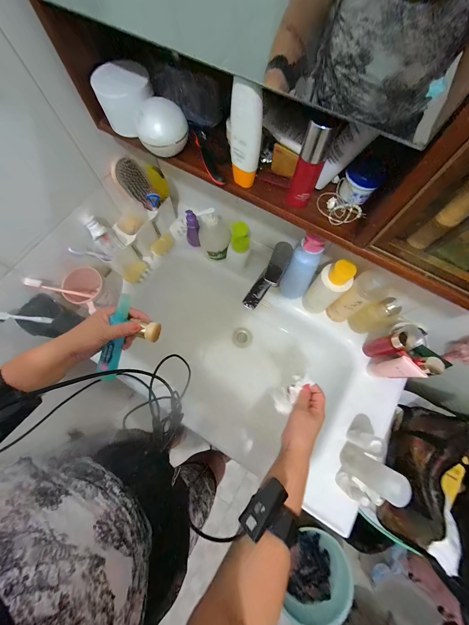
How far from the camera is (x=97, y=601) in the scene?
0.639ft

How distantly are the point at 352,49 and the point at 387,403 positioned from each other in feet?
2.523

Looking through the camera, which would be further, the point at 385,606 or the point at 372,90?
the point at 385,606

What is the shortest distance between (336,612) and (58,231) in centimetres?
146.9

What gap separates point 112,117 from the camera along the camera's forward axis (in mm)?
351

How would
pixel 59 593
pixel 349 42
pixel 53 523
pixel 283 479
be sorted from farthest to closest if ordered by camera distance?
pixel 349 42 → pixel 283 479 → pixel 53 523 → pixel 59 593

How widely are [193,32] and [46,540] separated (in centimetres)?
115.1

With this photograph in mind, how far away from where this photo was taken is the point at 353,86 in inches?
20.14

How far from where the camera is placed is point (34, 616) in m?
0.162

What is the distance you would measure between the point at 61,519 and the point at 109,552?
59 mm

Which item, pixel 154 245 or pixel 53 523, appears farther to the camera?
pixel 154 245

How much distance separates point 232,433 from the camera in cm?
54.6

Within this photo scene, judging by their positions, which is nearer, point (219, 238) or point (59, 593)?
point (59, 593)

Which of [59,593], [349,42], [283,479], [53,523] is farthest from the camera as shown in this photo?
[349,42]

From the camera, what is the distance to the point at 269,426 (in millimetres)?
587

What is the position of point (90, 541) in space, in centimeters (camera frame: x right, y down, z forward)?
(-14.4, 23.0, 23.1)

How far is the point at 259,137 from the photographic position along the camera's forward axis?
28.0 centimetres

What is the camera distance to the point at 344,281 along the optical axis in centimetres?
46.2

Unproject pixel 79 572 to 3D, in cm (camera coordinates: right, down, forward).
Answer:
(-13.5, 22.6, 20.0)

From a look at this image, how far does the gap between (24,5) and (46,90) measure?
84mm

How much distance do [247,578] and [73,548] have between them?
21.3cm

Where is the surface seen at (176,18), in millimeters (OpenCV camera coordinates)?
(-161, -811, 634)

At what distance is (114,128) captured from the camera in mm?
366
